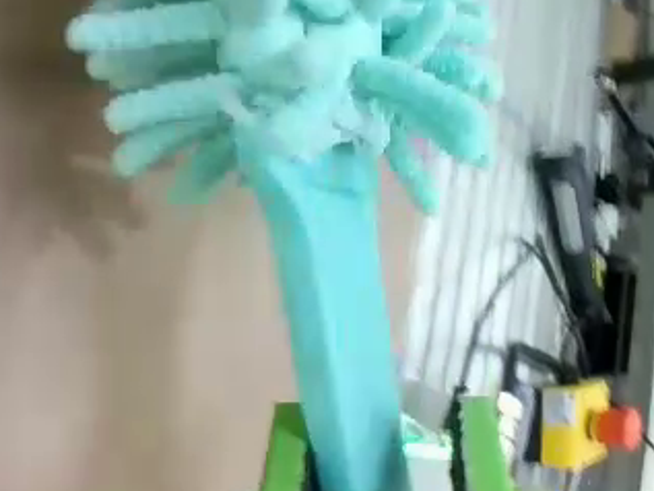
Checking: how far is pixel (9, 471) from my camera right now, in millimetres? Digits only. 167
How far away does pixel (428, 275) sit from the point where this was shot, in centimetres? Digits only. 56.0
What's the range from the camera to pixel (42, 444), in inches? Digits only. 6.9
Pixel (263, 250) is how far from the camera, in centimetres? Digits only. 23.5
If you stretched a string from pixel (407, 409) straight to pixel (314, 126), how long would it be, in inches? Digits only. 16.1
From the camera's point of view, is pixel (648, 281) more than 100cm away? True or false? false
